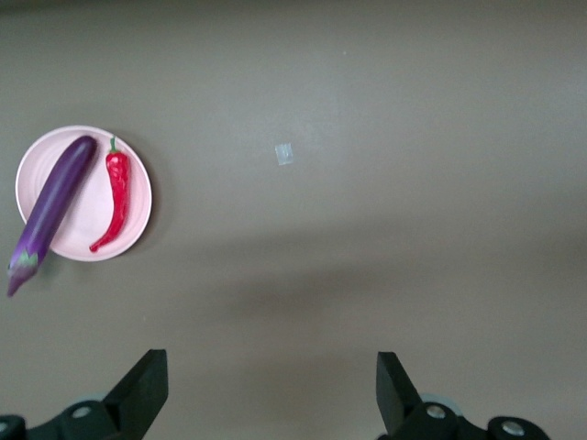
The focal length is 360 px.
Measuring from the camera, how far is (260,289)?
1.900 ft

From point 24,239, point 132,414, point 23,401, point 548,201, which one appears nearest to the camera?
point 132,414

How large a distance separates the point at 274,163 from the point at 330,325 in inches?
11.05

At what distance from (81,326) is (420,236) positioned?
576 millimetres

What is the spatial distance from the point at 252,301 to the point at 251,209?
15.1 cm

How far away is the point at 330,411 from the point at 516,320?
1.155 ft

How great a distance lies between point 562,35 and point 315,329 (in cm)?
58.9

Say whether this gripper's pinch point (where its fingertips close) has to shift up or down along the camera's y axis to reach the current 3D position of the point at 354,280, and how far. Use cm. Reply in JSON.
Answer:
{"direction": "down", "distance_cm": 3.1}

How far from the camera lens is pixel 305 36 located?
0.52 m

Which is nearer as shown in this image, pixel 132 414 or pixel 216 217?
pixel 132 414

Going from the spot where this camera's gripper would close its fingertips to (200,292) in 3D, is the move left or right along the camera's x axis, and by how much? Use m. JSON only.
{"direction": "left", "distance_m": 0.146}

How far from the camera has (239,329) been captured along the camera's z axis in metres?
0.59

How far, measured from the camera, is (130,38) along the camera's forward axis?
1.700 ft

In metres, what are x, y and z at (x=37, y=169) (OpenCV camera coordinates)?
(-0.388, -0.082, 0.527)

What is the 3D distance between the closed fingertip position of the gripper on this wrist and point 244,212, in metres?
0.41

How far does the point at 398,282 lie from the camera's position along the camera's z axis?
0.58 m

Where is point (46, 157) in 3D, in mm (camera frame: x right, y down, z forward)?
(-374, -100, 526)

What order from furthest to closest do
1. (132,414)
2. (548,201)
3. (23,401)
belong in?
(23,401)
(548,201)
(132,414)

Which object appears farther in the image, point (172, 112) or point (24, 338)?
point (24, 338)

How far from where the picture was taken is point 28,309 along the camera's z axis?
578 mm

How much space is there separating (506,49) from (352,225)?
351mm

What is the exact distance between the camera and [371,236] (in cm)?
56.9

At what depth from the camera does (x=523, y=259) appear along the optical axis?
0.58 metres

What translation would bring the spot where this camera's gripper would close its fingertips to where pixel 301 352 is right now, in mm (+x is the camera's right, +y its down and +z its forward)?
(19, 154, 432)

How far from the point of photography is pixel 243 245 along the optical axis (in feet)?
1.86

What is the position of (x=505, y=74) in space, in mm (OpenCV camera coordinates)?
(318, -227, 534)
